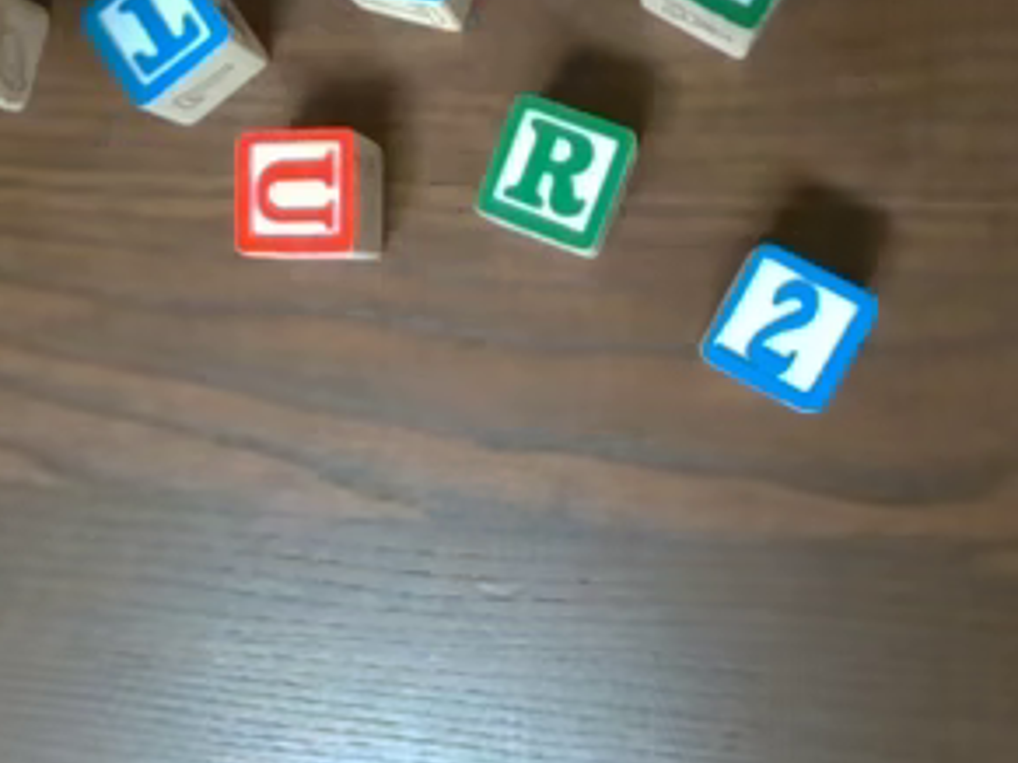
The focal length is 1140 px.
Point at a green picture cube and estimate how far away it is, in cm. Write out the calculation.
Position in the image: (557, 173)
Opposite edges: (499, 152), (620, 197)
Size in pixels = sqrt((620 - 499)**2 + (197 - 152)**2) = 129 px
Actual size ~ 3.0 cm
Distance = focal length * actual size / size in pixels = 1140 * 3.0 / 129 = 26.5 cm
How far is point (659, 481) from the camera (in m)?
0.29
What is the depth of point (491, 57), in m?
0.29
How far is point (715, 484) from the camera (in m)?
0.29
